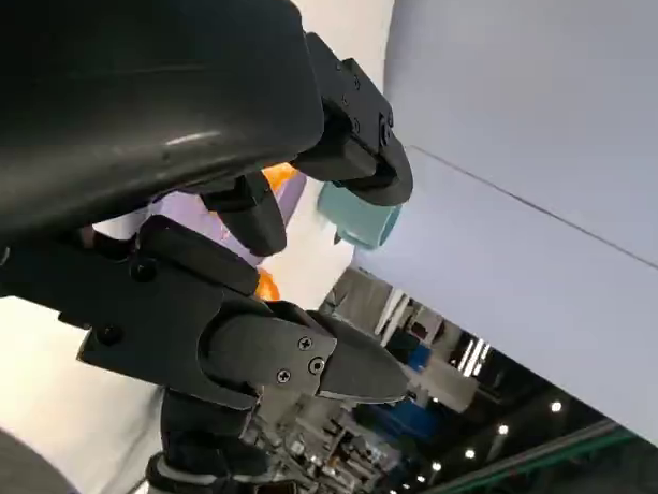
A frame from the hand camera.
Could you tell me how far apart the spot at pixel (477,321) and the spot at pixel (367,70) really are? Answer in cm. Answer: 51.6 cm
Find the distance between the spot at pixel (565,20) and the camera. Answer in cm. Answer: 40.2 cm
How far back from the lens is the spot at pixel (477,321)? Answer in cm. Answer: 79.8 cm
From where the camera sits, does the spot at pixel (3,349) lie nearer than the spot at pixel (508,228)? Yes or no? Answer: yes
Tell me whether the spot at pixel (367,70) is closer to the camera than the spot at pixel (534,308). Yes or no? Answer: yes
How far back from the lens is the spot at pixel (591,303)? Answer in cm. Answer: 60.5 cm
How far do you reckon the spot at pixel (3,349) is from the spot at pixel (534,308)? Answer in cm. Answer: 68.7 cm
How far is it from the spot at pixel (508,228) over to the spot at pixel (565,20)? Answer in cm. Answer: 28.1 cm
